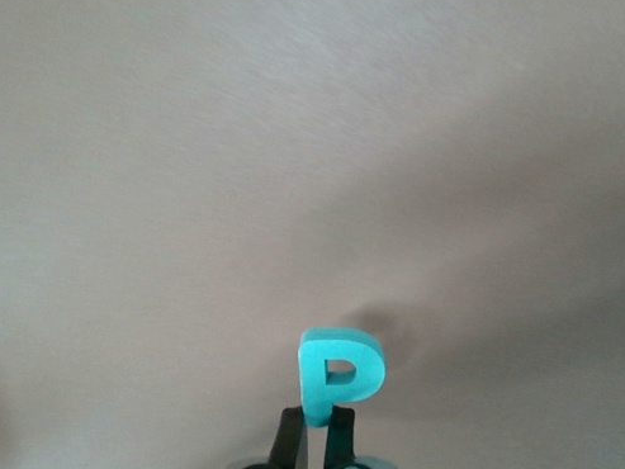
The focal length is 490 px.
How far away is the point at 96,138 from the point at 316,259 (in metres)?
0.09

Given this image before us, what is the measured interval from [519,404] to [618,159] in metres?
0.09

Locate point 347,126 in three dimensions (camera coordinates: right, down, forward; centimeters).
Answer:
(1.2, -3.5, 16.0)

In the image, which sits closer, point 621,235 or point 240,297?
point 621,235

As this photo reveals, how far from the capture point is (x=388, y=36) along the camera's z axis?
0.492ft

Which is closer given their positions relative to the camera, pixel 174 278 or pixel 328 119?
pixel 328 119

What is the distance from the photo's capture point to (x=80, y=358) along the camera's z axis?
0.22 m

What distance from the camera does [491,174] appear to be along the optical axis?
0.15m

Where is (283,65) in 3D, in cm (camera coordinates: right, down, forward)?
(-0.9, -5.5, 16.1)

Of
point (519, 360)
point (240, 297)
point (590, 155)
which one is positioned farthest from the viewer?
point (240, 297)

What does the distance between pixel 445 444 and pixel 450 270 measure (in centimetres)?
6.9

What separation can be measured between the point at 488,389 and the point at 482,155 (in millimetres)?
83

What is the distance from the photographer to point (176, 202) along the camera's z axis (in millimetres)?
185

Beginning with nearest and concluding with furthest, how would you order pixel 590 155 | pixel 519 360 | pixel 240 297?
pixel 590 155 → pixel 519 360 → pixel 240 297

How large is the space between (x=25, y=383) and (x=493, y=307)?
8.19 inches

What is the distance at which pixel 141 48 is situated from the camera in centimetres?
17.4

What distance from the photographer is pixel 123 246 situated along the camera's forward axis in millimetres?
196

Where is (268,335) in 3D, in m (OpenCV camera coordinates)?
(-0.017, 0.038, 0.188)

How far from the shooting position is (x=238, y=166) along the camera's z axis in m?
0.17

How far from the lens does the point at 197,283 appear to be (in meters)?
0.19

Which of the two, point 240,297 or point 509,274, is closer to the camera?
point 509,274

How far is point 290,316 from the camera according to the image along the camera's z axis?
183 mm

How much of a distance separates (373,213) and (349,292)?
0.03m
